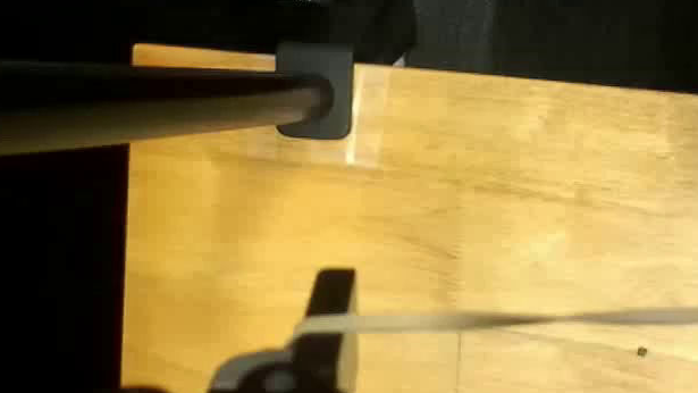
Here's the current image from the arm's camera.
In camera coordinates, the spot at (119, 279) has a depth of 22.2 in.
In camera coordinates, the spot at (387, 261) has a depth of 19.4 in.
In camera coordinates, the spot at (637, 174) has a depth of 17.3 in.
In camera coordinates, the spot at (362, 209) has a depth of 19.5 in.
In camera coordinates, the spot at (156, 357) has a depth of 22.1 in.
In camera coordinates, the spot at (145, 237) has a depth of 21.6 in.
